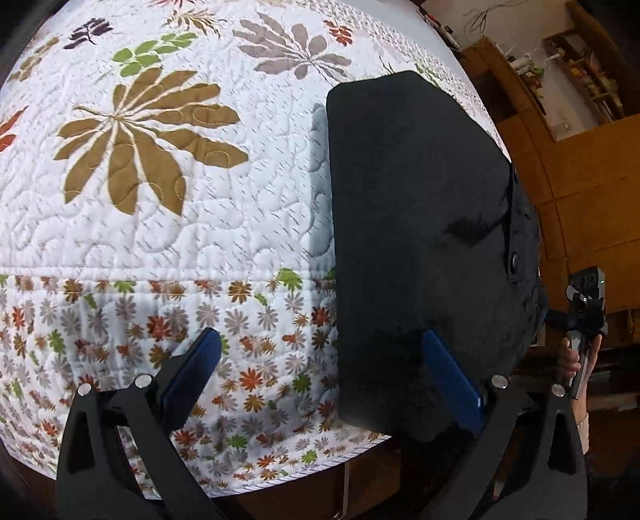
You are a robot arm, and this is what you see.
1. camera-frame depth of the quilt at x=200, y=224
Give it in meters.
0.123 m
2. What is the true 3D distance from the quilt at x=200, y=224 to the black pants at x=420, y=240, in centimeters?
11.7 cm
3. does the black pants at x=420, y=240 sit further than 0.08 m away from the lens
yep
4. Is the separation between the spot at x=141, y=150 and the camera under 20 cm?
yep
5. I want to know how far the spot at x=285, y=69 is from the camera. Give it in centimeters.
19.0 cm
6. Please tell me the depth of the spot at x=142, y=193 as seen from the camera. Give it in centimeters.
10.5 cm
